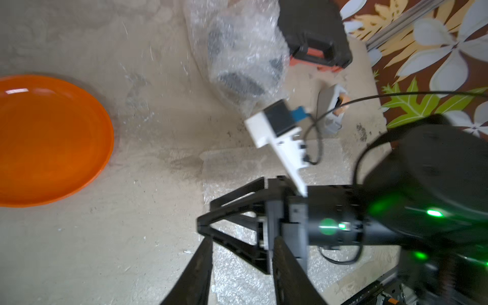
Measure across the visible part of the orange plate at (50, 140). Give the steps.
Real size ~ 14.8 cm
Opposite edges: (57, 78), (57, 201)
Size in the image = 201 - 78 = 123 px
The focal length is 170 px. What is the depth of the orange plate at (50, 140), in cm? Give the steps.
Depth = focal length * real size / size in the image = 170 * 14.8 / 123 = 20.5 cm
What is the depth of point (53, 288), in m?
0.200
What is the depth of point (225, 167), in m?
0.318
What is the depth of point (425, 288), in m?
0.143
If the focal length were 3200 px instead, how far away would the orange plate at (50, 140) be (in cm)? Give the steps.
Depth = focal length * real size / size in the image = 3200 * 14.8 / 123 = 385.0 cm
